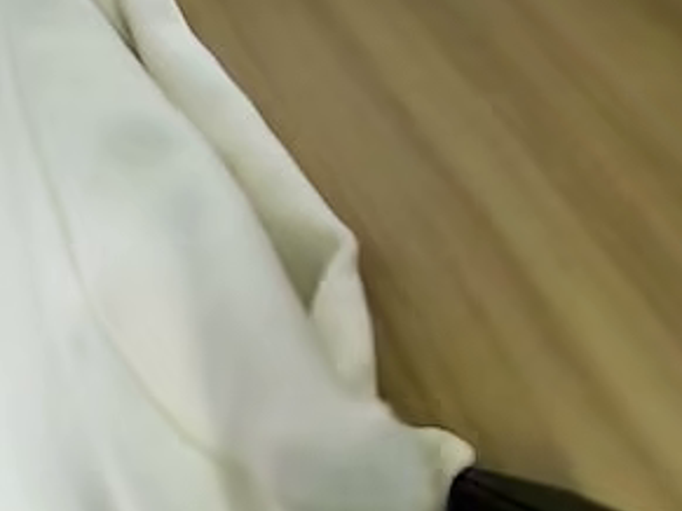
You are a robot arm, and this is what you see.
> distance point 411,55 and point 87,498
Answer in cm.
Somewhere around 9.5 cm.
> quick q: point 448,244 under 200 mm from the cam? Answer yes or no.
yes
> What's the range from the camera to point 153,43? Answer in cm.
It's 15.4 cm away.
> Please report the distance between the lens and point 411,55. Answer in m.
It's 0.137 m away.
